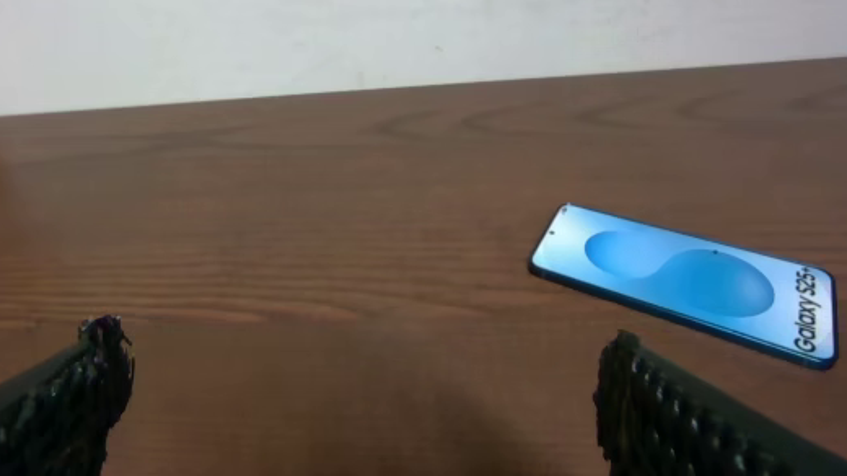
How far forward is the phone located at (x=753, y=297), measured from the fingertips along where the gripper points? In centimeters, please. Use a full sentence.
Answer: Moving straight along its axis, the tool tip reaches the level of the phone located at (x=753, y=297) after 16.2 cm.
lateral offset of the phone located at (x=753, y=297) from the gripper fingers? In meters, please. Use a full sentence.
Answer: Measured sideways from the fingers, the position of the phone located at (x=753, y=297) is 0.218 m right.
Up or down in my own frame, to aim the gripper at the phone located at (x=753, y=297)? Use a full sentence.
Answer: In gripper coordinates, the vertical direction toward the phone located at (x=753, y=297) is down.
